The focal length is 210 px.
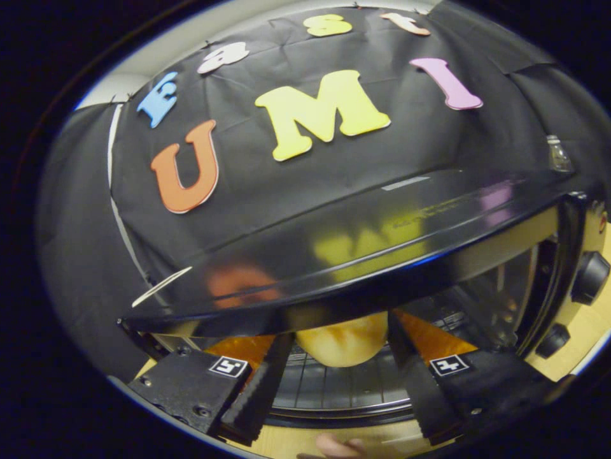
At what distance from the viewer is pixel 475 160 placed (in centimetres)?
42.1

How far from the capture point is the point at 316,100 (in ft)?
1.597

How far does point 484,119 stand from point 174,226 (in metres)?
1.129

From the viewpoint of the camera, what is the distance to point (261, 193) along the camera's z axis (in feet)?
1.818

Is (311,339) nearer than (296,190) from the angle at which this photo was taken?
Yes

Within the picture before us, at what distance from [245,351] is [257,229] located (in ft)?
1.644

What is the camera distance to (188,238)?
1.982ft

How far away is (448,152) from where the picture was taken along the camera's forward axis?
0.438 meters

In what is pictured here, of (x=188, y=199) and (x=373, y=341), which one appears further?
(x=188, y=199)

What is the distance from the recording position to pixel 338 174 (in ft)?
1.702

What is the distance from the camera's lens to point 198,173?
1.844ft

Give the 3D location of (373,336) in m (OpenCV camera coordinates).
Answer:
(0.040, 0.077, 0.107)

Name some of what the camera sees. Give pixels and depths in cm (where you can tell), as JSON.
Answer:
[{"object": "wire rack", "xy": [337, 389]}, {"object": "electric oven", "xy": [374, 254]}, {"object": "golden bread bun", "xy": [342, 336], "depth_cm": 10.6}]

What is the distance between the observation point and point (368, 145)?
488 mm

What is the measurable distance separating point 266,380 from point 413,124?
0.643 m

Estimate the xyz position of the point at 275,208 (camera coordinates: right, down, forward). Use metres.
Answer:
(-0.084, -0.066, 0.556)

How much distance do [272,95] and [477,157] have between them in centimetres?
67.0

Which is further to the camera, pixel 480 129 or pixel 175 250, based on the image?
pixel 175 250
